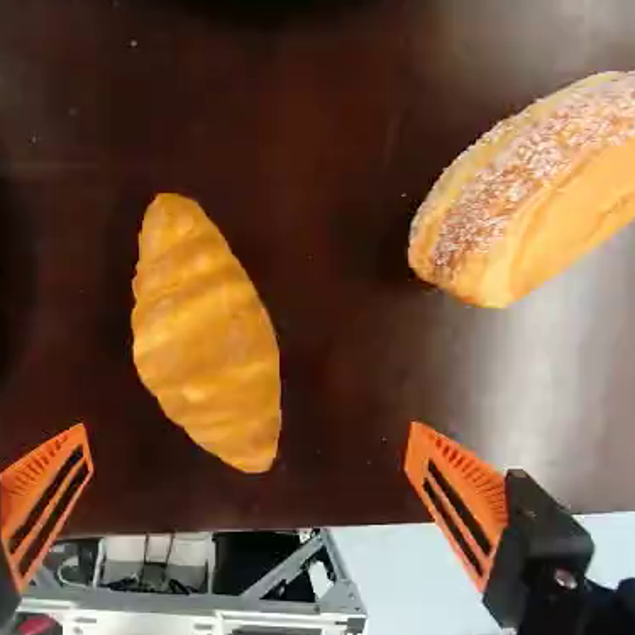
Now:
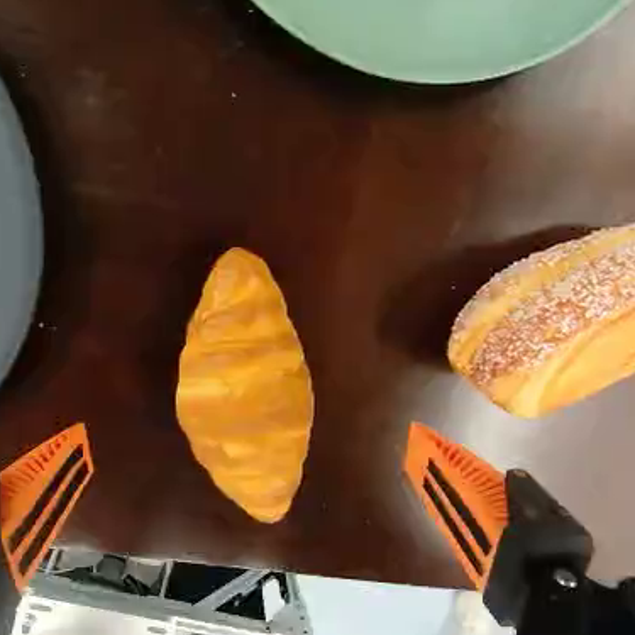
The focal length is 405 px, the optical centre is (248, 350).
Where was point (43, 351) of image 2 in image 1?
[3, 339]
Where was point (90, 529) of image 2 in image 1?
[87, 512]
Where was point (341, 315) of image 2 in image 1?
[292, 247]
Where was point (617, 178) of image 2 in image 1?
[555, 44]
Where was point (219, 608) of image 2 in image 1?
[264, 597]
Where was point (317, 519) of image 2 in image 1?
[314, 466]
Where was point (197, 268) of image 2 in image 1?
[131, 223]
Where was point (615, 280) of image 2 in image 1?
[559, 132]
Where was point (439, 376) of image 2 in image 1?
[410, 292]
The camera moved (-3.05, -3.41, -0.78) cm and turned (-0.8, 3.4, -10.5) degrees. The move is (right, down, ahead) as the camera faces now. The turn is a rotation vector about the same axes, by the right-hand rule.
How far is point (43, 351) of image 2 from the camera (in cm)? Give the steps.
In image 1: (3, 339)
Lens distortion: small
Corrected for the turn = (3, 339) rotated by (0.8, -3.4, 10.5) degrees = (-24, 284)
Disparity in x = -24 - 43 = -67 px
Pixels from centre = -24 - 248 = -272 px
Depth = (focal length · move right - pixels from centre · move ahead) / disparity = (405 · (-3.05) - (-272) · (-0.78)) / (-67) = (-1235.25 - 212.16) / (-67) = -1447.41 / (-67) = 21.6 cm
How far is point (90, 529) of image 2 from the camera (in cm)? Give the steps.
In image 1: (87, 512)
Lens distortion: small
Corrected for the turn = (87, 512) rotated by (0.8, -3.4, 10.5) degrees = (32, 475)
Disparity in x = 32 - 90 = -58 px
Pixels from centre = 32 - 248 = -216 px
Depth = (focal length · move right - pixels from centre · move ahead) / disparity = (405 · (-3.05) - (-216) · (-0.78)) / (-58) = (-1235.25 - 168.48) / (-58) = -1403.73 / (-58) = 24.2 cm
